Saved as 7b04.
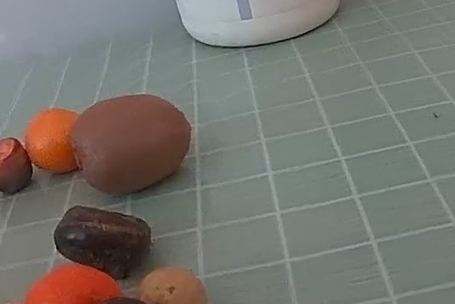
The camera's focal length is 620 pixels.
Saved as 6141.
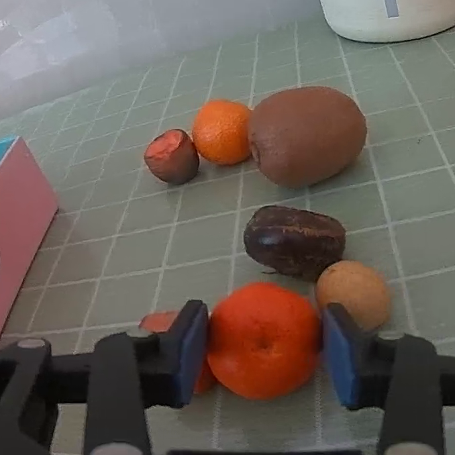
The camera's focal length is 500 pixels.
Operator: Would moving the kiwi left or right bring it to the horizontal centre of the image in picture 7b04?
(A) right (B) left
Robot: A
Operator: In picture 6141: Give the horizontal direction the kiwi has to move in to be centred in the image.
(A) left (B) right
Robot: A
